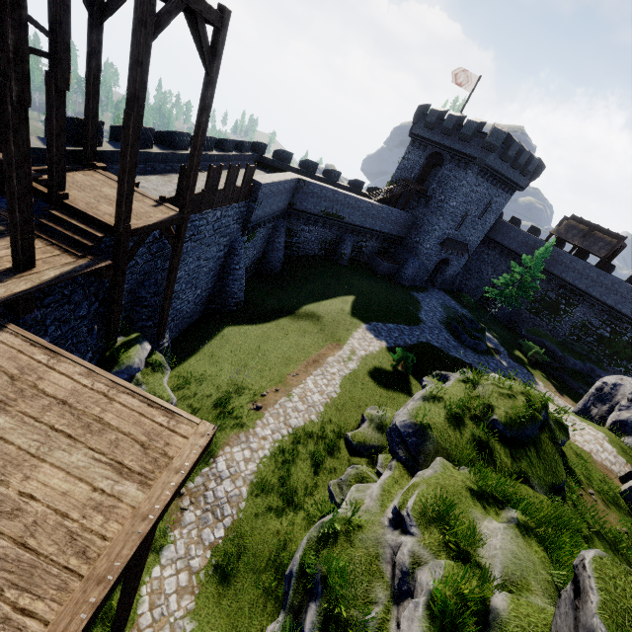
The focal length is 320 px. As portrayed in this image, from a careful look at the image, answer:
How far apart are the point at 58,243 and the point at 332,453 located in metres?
11.8

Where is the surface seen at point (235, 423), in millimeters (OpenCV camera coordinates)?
(-3315, 4413, 13016)

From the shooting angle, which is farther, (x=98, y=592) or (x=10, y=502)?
(x=10, y=502)

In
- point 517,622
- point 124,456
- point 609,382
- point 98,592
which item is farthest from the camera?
point 609,382

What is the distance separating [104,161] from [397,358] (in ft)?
59.5

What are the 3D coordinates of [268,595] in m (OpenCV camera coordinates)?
(-1.30, 7.61, 8.59)

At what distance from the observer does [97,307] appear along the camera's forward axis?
1002 cm

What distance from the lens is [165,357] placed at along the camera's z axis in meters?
14.2

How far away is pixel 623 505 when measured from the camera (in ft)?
38.2

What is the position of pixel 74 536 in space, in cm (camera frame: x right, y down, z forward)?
(-296, 271, 388)

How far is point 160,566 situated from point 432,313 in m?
29.3

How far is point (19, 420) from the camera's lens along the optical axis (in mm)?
4652

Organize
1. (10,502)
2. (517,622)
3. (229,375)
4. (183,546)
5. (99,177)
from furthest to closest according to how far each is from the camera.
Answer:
(229,375) → (99,177) → (183,546) → (517,622) → (10,502)

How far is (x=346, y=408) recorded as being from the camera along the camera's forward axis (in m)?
15.9

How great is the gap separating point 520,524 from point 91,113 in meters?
17.2

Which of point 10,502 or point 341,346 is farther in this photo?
point 341,346

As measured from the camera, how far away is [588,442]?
48.2ft

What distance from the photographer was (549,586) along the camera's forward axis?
6062 millimetres

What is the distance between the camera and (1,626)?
3.14 metres

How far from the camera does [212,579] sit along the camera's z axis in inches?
345

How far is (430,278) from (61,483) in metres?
41.9

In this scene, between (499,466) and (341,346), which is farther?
(341,346)

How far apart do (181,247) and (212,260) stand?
6783 mm
